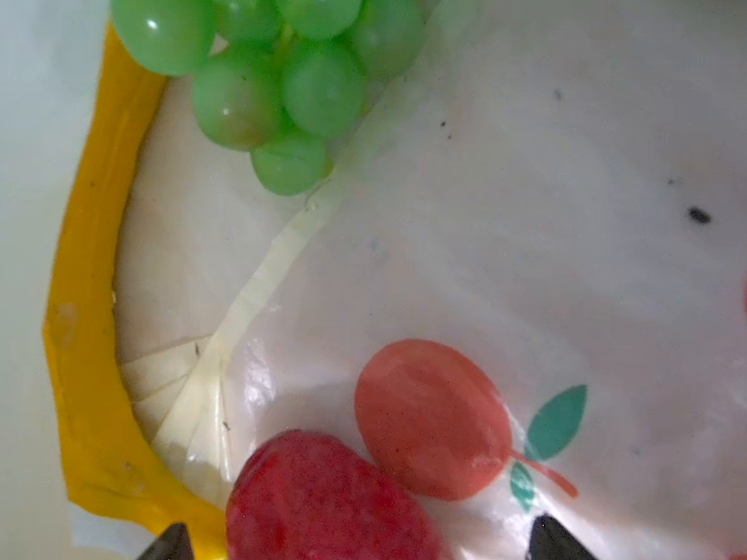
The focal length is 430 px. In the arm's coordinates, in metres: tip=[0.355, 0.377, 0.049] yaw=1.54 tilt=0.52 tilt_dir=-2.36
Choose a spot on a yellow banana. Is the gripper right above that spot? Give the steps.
Yellow banana: at (86, 293)
Going straight down, the gripper lands at: (376, 494)
Gap right in the picture: about -0.102 m
Gap up in the picture: about 0.043 m
Picture right, in the arm's axes = (cos(yaw), sin(yaw)) = (cos(1.54), sin(1.54)) = (0.031, 1.000)
Picture up, in the arm's axes = (-sin(yaw), cos(yaw)) = (-1.000, 0.031)
Move = gap right * picture right + gap up * picture up = -0.102 * (0.031, 1.000) + 0.043 * (-1.000, 0.031) = (-0.046, -0.101) m
Target = tip + move = (0.355, 0.377) + (-0.046, -0.101) = (0.309, 0.276) m
Length of the move = sqrt((-0.046)^2 + (-0.101)^2) = 0.111 m
Lined up (within 0.02 m)? 0.111 >= 0.02, so no
